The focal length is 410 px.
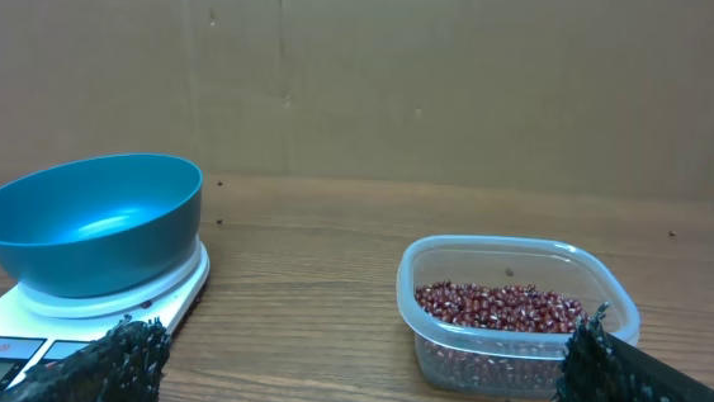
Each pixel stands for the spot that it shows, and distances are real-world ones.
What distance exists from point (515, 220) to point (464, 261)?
21.4 centimetres

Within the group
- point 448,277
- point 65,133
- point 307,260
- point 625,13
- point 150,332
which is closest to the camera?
point 150,332

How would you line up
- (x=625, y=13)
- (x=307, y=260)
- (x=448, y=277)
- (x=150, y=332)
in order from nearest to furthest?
1. (x=150, y=332)
2. (x=448, y=277)
3. (x=307, y=260)
4. (x=625, y=13)

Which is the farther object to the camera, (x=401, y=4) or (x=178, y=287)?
(x=401, y=4)

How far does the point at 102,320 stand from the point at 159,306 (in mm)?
40

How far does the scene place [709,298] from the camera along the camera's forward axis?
1.273 feet

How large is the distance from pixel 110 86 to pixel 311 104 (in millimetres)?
306

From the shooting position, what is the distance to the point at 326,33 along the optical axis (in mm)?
556

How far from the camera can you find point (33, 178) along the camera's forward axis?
1.239ft

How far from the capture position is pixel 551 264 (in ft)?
1.110

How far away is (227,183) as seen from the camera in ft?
2.024

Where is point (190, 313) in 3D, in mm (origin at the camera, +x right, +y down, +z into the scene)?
(-146, 99, 368)

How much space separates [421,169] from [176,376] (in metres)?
0.429

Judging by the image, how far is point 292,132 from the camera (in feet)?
2.039

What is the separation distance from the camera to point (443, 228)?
50.4cm

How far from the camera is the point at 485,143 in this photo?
0.597 m

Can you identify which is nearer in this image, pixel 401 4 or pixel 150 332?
pixel 150 332

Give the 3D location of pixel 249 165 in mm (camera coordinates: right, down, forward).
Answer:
(-169, -56, 653)

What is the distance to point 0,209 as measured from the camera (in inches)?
13.71

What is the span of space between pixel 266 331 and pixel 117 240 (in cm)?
13.6

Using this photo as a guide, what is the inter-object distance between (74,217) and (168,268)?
131 mm

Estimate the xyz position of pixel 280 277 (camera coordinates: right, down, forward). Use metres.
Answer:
(-0.076, 0.076, 0.417)
